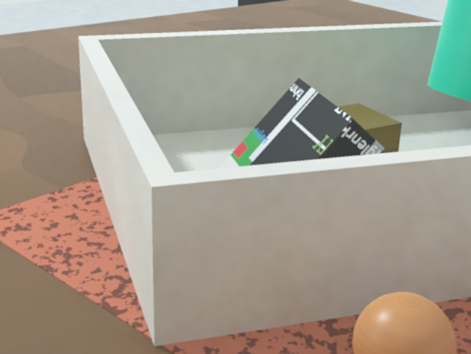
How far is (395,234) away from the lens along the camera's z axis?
0.341 m

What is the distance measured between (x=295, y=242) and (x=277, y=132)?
0.112 metres

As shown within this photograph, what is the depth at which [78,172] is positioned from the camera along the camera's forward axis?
1.629 feet

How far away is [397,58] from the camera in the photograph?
1.938 ft

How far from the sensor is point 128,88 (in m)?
0.536

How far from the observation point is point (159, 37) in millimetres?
529

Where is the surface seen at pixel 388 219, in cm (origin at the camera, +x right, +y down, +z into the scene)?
(6.8, 1.9, 33.6)

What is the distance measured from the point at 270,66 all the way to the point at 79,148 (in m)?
0.152

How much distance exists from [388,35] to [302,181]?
300 millimetres

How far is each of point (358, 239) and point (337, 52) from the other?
268mm

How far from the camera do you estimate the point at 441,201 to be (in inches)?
13.43

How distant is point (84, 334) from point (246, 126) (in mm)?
275

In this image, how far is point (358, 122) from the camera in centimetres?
49.1

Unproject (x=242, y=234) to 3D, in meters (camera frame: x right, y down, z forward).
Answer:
(0.003, 0.024, 0.317)

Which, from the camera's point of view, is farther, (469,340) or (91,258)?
(91,258)

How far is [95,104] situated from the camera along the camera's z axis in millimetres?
461

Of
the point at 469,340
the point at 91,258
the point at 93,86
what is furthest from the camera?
the point at 93,86

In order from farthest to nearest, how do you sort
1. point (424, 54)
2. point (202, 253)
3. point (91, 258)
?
point (424, 54)
point (91, 258)
point (202, 253)

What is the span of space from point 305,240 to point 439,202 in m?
0.065

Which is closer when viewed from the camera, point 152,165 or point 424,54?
point 152,165

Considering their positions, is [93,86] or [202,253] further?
[93,86]

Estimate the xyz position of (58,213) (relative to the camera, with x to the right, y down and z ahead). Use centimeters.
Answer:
(-10.3, 2.1, 44.0)

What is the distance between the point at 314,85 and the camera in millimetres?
578
